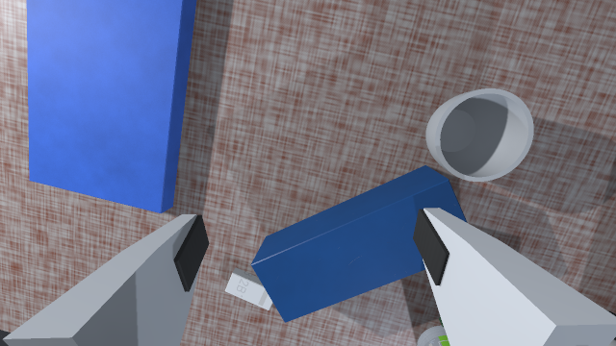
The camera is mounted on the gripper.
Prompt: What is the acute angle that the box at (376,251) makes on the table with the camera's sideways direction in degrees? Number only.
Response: 27

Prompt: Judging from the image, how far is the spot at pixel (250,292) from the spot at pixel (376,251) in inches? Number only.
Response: 6.6

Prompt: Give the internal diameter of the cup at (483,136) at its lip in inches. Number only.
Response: 2.6

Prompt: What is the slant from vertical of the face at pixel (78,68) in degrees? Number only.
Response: 90

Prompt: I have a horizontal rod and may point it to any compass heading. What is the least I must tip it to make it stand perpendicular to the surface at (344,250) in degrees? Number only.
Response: 90

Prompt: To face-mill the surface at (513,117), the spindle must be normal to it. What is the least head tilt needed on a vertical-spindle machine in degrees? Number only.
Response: 86

